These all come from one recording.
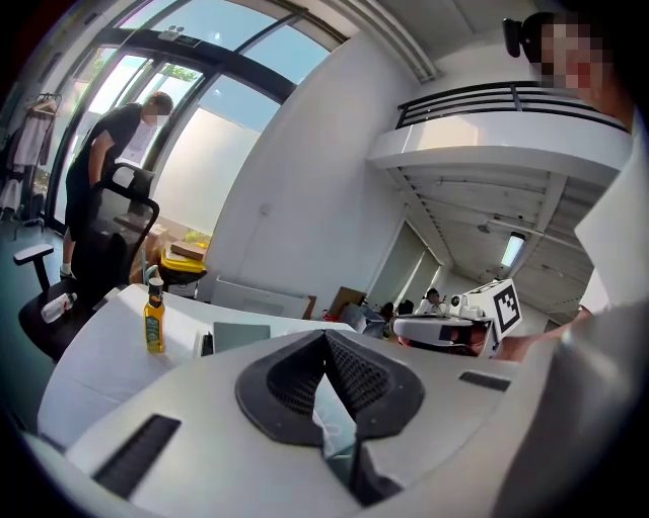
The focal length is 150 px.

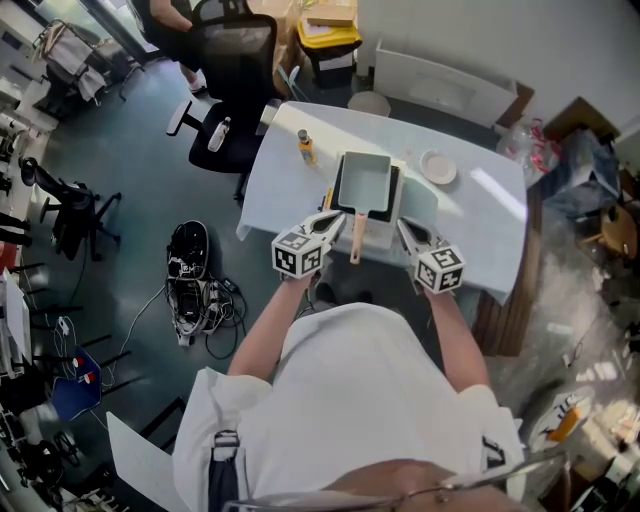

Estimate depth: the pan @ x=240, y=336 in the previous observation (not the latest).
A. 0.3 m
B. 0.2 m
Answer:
A
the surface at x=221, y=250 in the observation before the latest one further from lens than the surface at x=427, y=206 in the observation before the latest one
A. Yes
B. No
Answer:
B
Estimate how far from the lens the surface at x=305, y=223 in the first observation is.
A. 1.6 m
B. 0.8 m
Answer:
A
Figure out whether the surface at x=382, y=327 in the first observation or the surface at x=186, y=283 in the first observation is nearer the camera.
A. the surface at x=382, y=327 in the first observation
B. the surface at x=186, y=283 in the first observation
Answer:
B
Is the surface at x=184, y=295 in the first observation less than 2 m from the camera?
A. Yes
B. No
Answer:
A
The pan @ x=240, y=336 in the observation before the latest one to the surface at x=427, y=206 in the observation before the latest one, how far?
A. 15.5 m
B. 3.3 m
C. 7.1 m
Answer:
B
